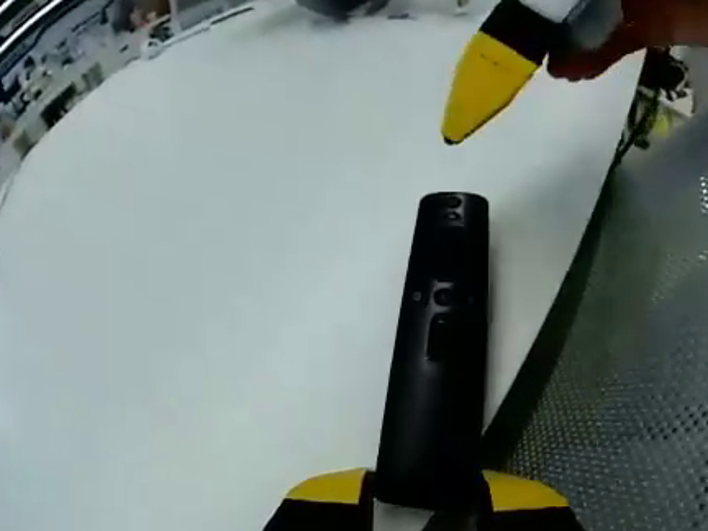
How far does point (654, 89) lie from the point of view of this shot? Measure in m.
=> Around 0.676 meters.
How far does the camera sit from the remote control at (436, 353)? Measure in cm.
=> Somewhere near 11.4 centimeters.
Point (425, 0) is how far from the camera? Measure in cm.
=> Depth: 46.1 centimeters.
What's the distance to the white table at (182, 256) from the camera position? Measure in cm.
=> Roughly 21.0 centimeters from the viewpoint.
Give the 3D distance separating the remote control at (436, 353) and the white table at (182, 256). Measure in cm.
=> I'd say 17.6 centimeters.
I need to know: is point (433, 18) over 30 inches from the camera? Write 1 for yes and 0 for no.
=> 0
